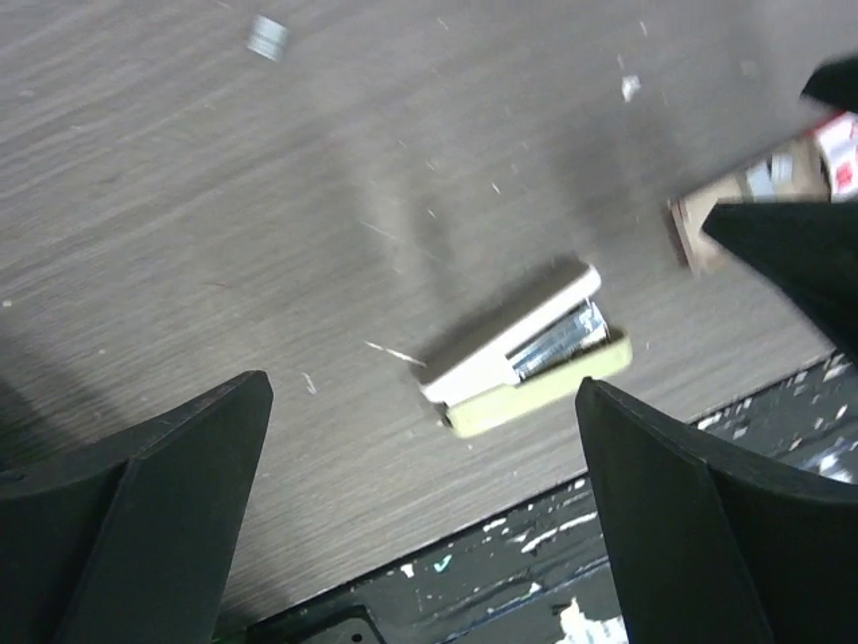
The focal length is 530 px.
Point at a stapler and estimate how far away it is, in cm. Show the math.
Pixel: (561, 342)
Opposite edges: (451, 428), (604, 317)
Apparent span = √((604 - 451)² + (428 - 317)²) = 189 px
Physical span ≈ 9.5 cm
Depth = focal length × physical span / apparent span = 530 × 9.5 / 189 = 26.6 cm
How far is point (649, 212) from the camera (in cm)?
27.6
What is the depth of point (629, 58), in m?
0.256
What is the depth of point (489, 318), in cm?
27.9
